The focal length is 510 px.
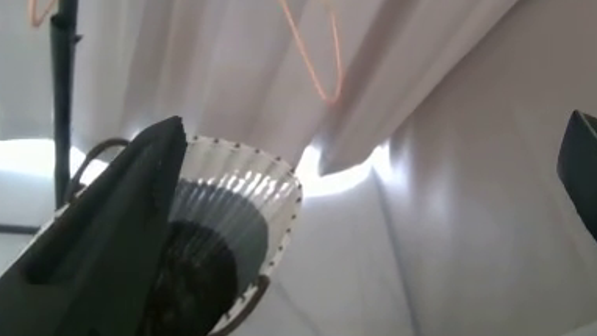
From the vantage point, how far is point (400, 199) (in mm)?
1572

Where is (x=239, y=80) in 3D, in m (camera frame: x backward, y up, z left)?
(-1.172, 0.203, 0.134)

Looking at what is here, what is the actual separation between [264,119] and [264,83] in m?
0.127

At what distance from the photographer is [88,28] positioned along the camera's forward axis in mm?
1004

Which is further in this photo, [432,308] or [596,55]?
[432,308]

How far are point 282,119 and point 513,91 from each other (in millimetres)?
587

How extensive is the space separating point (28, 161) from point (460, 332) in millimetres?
1141

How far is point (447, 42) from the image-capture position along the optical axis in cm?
122.1

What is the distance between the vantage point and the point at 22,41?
3.413ft

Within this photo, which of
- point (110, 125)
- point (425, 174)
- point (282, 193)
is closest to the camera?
point (282, 193)

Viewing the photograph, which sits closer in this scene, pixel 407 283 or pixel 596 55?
pixel 596 55

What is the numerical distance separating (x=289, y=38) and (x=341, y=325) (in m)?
0.755

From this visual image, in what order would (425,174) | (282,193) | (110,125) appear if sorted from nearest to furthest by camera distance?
(282,193) → (110,125) → (425,174)

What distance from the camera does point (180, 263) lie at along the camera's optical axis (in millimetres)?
1211

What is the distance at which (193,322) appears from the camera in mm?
1169

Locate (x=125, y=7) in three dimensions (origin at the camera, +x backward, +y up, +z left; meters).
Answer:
(-0.959, 0.304, 0.324)

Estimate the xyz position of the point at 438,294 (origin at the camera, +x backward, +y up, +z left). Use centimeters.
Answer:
(-136.7, -34.2, -37.9)

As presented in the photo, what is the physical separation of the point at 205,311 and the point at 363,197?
0.637 meters

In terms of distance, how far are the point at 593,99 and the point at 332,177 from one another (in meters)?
0.786

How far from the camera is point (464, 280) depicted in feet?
4.218

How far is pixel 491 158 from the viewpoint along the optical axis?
4.131 feet

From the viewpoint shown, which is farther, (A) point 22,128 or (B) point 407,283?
(B) point 407,283

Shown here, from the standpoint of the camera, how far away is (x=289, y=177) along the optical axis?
0.995 m
